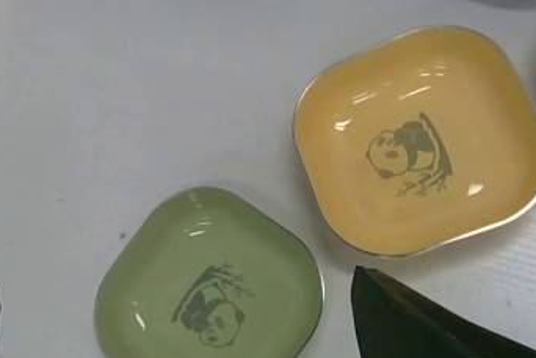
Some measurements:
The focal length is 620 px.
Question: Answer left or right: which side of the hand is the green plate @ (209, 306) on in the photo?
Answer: right

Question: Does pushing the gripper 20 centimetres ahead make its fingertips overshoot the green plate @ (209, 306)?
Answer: yes

